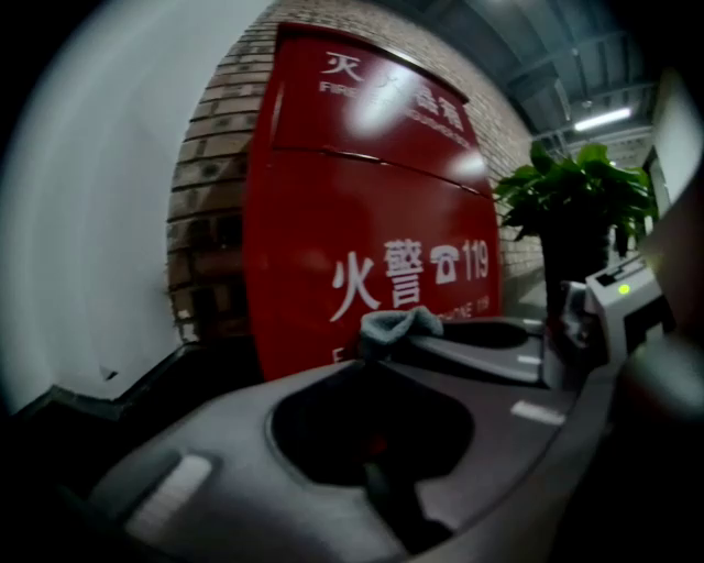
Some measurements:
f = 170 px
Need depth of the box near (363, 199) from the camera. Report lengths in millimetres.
125 mm
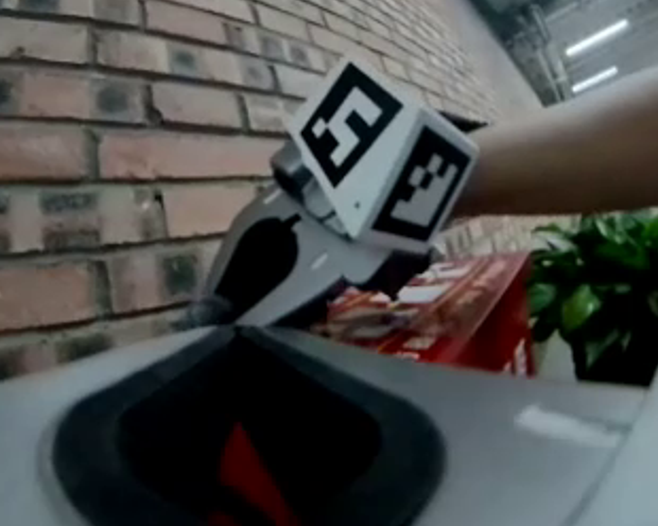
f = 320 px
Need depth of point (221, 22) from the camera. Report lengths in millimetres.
327 mm
